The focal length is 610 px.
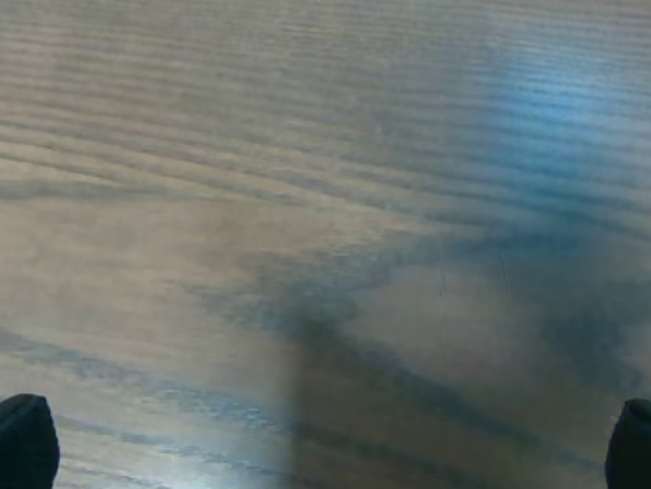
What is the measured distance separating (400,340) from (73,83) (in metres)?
0.173

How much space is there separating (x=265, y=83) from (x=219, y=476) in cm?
14.7

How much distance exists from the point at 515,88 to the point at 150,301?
158 mm

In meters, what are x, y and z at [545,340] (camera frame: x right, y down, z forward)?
(0.071, 0.031, 0.197)

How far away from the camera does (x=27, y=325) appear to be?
8.59 inches

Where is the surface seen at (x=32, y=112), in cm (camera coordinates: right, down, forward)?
(-12.3, -5.5, 25.0)

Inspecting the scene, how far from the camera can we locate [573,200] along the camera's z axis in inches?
8.37

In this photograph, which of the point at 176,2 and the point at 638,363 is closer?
the point at 638,363

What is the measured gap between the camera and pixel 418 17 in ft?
0.809

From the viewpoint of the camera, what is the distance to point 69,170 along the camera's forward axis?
0.239m

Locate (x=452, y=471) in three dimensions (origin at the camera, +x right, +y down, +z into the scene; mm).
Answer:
(39, 69, 187)

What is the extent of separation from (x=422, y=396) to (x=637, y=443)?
0.110 m

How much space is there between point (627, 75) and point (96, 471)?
23.6 centimetres

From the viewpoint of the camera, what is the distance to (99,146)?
9.50 inches

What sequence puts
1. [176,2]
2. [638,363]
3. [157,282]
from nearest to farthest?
[638,363]
[157,282]
[176,2]

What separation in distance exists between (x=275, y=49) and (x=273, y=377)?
0.437 ft

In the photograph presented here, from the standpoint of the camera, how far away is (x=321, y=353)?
0.204 meters

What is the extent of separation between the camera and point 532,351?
0.197 m

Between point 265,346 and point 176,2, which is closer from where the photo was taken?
point 265,346

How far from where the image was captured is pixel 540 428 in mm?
189

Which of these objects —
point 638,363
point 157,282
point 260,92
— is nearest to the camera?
point 638,363

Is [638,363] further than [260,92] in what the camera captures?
No

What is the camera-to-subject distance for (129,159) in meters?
0.238
